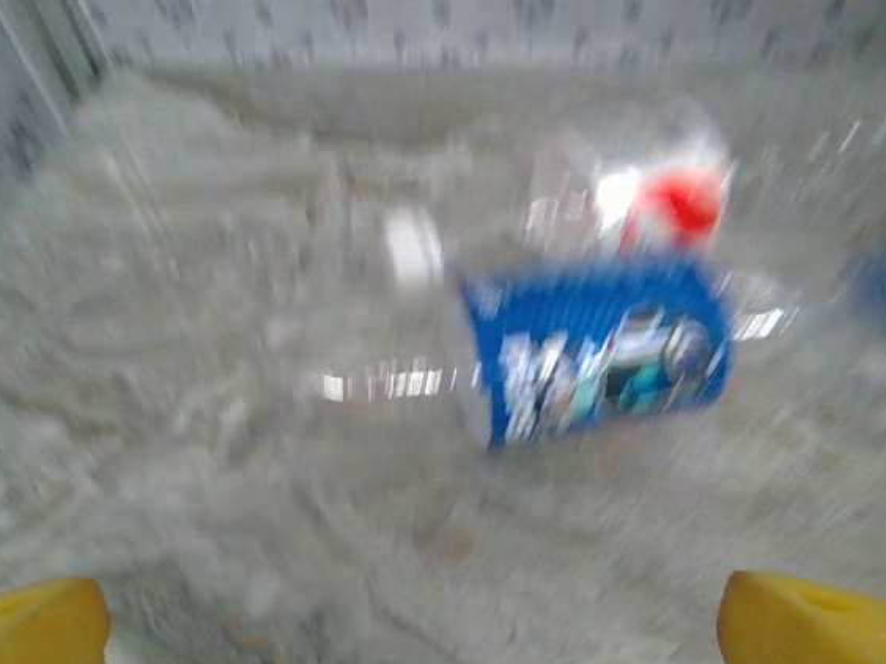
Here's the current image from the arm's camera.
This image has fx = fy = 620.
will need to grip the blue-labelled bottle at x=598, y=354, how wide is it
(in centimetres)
About 5.3 cm.
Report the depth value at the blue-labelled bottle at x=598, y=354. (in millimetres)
Around 183 mm.
